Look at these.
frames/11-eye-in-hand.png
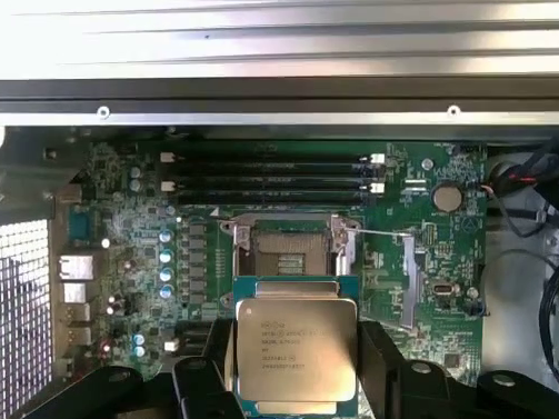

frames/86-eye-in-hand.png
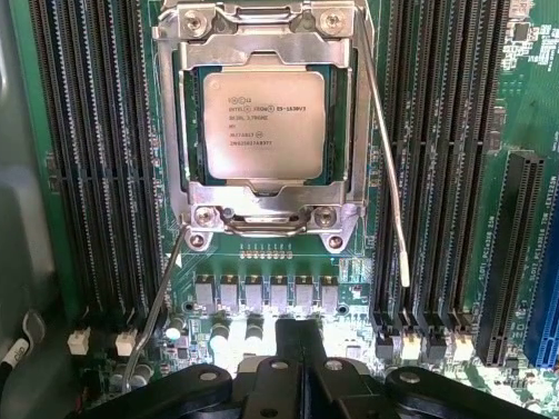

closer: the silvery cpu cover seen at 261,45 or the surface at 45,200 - the silvery cpu cover seen at 261,45
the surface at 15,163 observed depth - 159 mm
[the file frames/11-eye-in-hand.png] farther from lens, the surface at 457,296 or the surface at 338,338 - the surface at 457,296
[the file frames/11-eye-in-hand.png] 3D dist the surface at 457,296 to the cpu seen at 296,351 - 226 mm
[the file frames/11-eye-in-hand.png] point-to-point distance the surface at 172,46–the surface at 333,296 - 272 mm
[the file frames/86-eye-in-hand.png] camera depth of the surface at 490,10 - 146 mm
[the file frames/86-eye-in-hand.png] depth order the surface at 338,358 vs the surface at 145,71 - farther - the surface at 145,71
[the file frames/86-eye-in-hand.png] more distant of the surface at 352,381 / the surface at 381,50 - the surface at 381,50
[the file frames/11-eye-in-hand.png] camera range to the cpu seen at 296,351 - 139 mm
